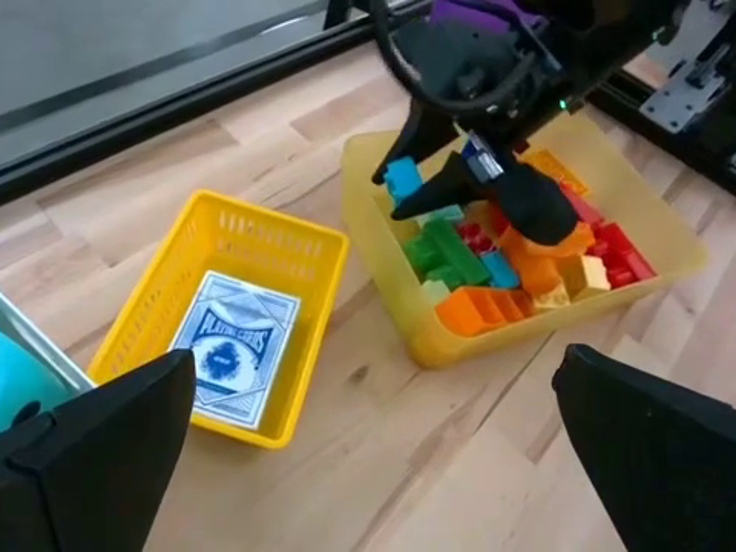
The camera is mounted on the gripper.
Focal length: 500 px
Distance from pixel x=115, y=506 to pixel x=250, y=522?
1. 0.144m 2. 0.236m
2.
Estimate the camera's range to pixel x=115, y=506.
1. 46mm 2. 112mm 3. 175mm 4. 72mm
4.
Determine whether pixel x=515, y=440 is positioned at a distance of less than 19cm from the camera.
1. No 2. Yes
1.
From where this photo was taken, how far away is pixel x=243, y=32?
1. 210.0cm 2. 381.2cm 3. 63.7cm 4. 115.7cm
1.
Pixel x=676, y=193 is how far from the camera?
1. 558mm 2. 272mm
1.
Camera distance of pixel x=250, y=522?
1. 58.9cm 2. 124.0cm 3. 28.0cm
3.
